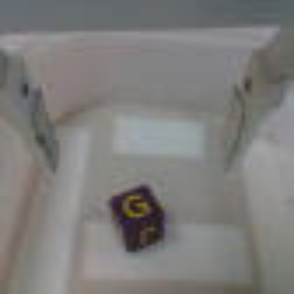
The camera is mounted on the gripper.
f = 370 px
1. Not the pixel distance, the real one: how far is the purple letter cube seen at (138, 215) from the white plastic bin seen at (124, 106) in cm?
16.1 cm.
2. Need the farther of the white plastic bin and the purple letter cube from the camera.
The white plastic bin.
